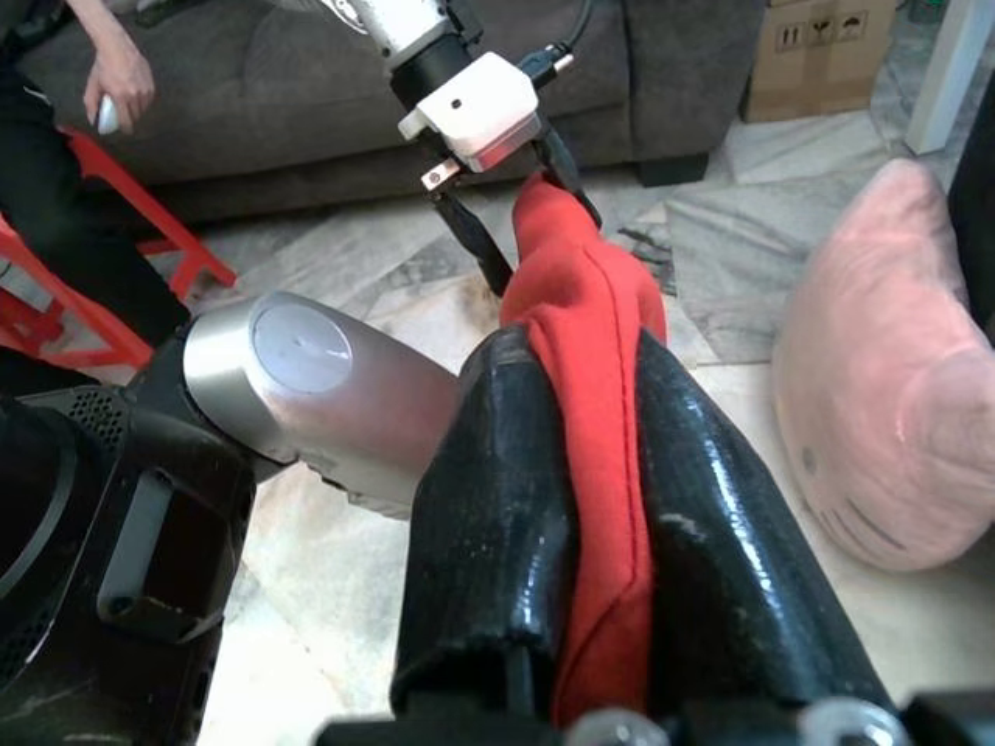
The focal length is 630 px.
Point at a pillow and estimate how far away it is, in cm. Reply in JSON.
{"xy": [882, 358], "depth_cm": 61.6}
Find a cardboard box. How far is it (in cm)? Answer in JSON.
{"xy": [820, 55], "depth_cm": 115.3}
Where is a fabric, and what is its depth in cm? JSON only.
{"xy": [42, 205], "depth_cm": 89.4}
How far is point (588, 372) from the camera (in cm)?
6.7
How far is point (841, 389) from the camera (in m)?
0.659
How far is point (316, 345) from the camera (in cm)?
29.8
